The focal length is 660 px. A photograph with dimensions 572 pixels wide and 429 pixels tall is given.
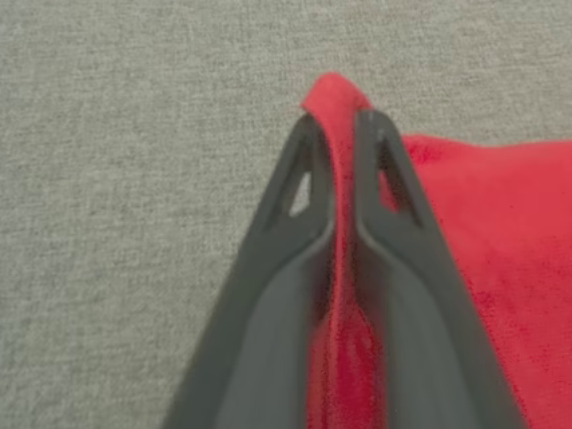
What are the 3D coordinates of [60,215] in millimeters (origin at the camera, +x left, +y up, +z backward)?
(57, 0, -172)

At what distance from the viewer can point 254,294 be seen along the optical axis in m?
0.076

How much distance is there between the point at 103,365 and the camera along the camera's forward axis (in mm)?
150

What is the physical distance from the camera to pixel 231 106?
0.627ft

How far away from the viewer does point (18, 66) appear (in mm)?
206

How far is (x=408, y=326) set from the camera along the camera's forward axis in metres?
0.073

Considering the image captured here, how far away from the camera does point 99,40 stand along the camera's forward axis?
21.2 cm

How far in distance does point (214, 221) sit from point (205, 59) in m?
0.062

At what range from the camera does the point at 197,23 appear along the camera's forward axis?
215mm

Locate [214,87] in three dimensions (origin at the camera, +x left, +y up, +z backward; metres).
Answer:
(0.021, 0.039, -0.196)

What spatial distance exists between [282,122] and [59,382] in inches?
3.39

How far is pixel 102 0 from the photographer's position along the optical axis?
8.86 inches

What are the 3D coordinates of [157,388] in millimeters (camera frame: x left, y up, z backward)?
(26, -36, -147)

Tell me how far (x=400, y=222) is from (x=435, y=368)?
2.1 cm

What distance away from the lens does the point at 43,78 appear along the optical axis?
202mm
